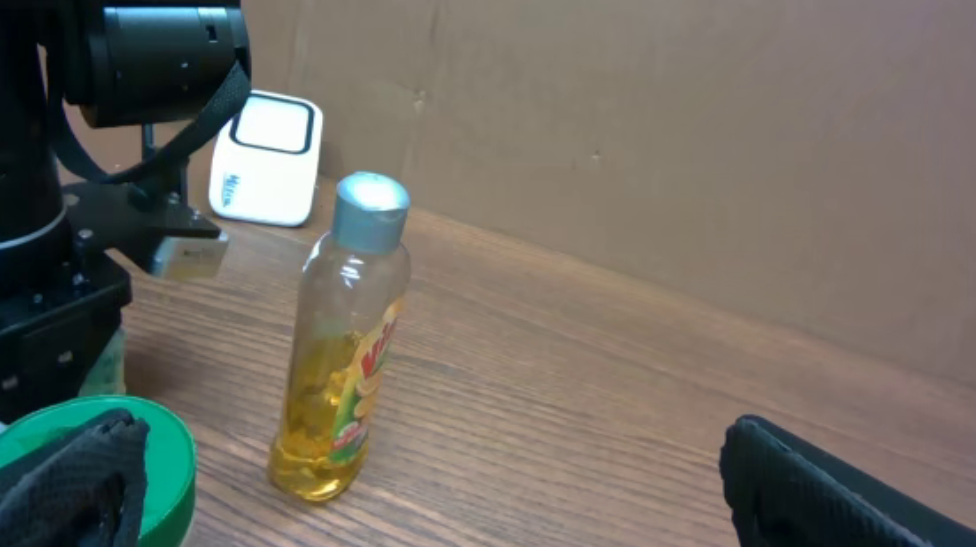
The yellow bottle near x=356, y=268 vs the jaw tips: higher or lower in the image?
In the image, the yellow bottle near x=356, y=268 appears higher than the jaw tips.
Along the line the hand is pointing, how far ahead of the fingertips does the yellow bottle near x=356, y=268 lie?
Around 5.5 inches to go.
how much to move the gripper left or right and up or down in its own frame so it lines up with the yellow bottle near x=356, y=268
You'd move 1.5 inches to the left and 1.7 inches down.
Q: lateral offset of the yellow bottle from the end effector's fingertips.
It comes to 1.5 inches to the left.
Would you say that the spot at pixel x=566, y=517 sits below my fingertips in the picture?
Yes.
